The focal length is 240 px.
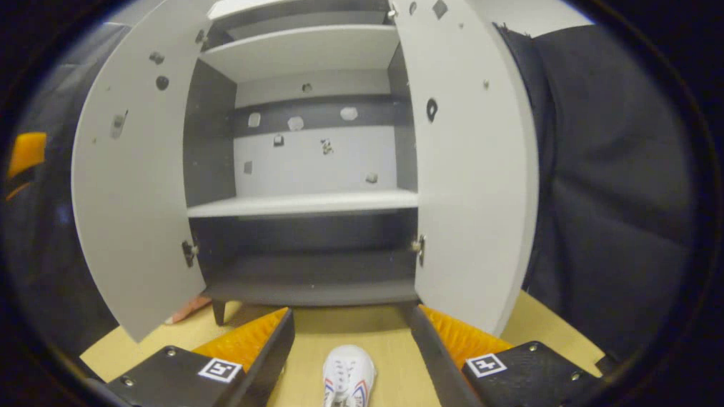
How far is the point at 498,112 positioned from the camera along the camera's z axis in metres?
0.16

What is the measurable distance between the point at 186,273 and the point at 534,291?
4.489ft

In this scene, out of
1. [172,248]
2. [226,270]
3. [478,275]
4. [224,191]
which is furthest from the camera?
[224,191]

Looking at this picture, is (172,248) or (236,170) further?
(236,170)

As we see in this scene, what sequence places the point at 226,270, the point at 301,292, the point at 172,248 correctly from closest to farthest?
the point at 172,248
the point at 301,292
the point at 226,270

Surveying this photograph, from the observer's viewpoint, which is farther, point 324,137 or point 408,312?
point 324,137

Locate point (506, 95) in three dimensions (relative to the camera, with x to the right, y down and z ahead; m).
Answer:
(0.118, -0.101, 0.139)

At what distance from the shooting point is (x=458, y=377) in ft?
0.20

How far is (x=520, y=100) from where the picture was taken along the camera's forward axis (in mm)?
131

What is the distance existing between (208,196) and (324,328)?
1.516 feet

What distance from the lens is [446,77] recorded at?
0.764ft

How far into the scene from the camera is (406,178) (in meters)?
0.56

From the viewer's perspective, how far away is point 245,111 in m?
0.59

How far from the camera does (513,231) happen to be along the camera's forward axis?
0.503 ft

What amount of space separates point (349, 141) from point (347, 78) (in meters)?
0.24

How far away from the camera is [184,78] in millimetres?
301

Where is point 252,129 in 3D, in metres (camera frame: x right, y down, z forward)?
(-0.324, -0.258, 0.603)

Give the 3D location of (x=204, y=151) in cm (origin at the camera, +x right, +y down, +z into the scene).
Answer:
(-38.1, -15.3, 45.0)

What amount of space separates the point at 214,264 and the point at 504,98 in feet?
2.05

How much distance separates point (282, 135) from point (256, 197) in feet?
0.74

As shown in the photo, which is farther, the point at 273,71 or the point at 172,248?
the point at 273,71

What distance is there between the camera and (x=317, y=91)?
613 mm

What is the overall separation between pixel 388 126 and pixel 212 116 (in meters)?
0.51
